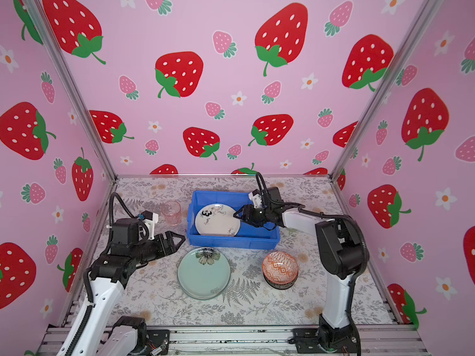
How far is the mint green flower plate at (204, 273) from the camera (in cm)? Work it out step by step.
Endpoints: (176, 273), (231, 273)
Physical span ≈ 20.9 cm
Span in the image = 231 - 176 = 55 px
Focal length ≈ 230 px
Depth = focal length × physical span / span in the image = 230 × 20.9 / 55 = 87.4 cm
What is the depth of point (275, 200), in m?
0.827
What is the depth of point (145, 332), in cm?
68.7
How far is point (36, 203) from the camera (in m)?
0.736
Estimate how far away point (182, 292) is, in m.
0.850
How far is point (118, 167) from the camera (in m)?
1.229
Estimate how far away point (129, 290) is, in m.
0.869
